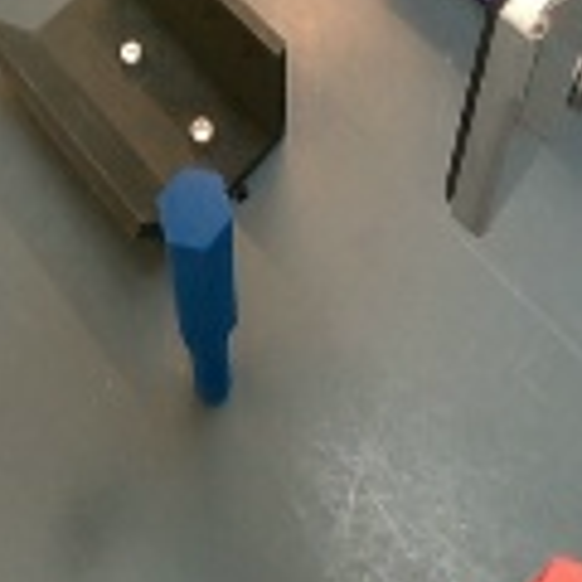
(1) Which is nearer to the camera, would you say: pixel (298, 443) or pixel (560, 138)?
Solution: pixel (298, 443)
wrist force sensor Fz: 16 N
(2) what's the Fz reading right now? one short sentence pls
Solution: The wrist Fz reading is 16 N.
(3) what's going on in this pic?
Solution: A blue hexagonal-topped peg stands on a scuffed grey surface, with a dark channel-shaped bracket behind it, a grey metal part at the upper right and a bit of something red in the bottom right corner.
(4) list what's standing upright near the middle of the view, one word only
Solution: Peg
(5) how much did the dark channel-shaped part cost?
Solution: Can't tell from a photo
